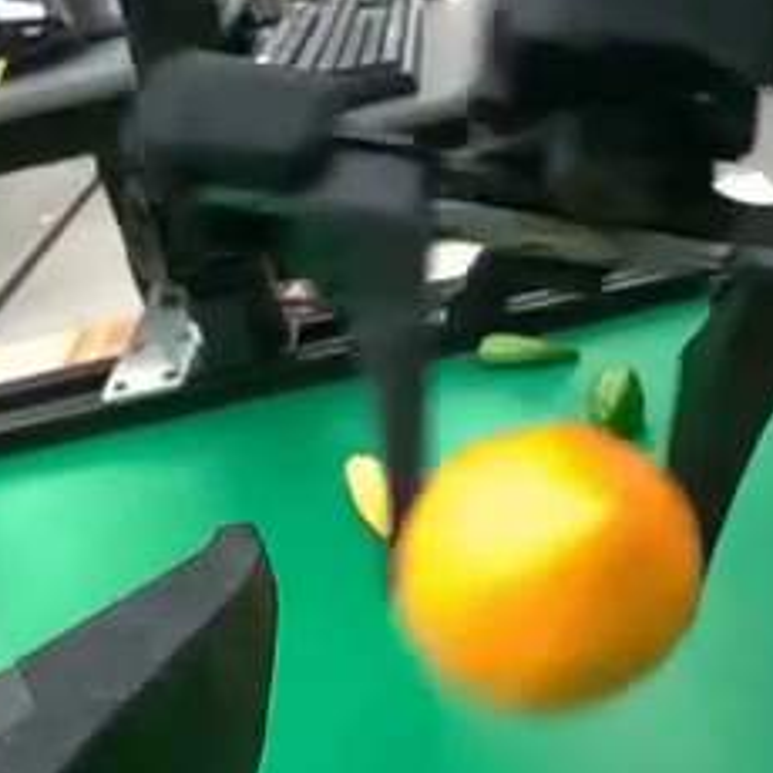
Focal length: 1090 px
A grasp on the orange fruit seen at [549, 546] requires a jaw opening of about 5.8 centimetres.
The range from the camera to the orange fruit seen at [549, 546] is 19.0 centimetres.
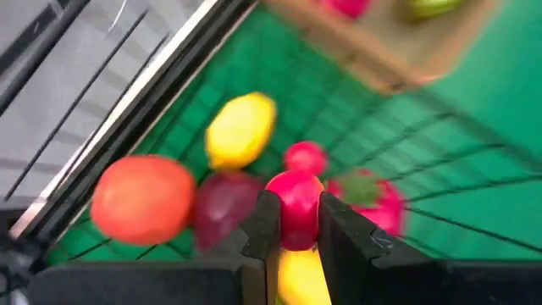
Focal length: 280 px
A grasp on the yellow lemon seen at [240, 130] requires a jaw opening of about 4.5 centimetres.
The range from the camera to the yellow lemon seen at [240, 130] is 21.7 centimetres.
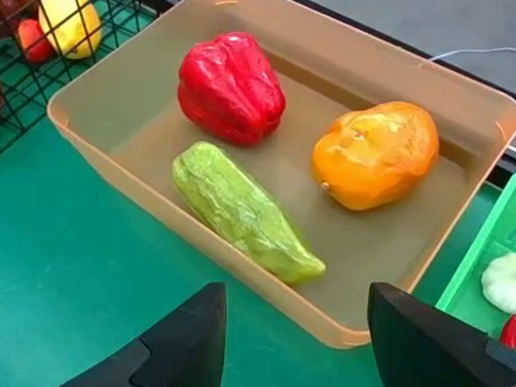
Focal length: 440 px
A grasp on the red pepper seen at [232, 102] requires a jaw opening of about 7.2 centimetres.
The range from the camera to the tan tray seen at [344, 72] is 33.9 centimetres.
